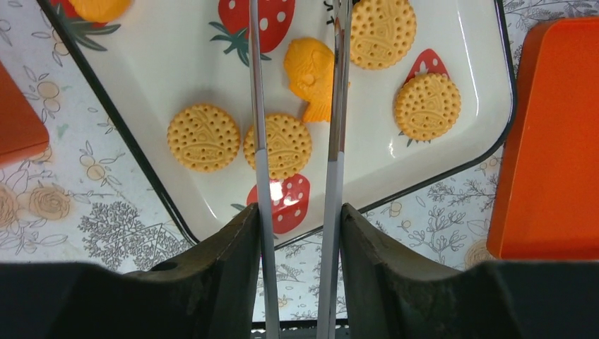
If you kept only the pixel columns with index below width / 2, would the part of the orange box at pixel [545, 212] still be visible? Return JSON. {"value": "no"}
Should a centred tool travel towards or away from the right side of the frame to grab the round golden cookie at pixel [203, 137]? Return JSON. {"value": "away from"}
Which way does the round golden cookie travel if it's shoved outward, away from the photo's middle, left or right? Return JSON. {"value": "left"}
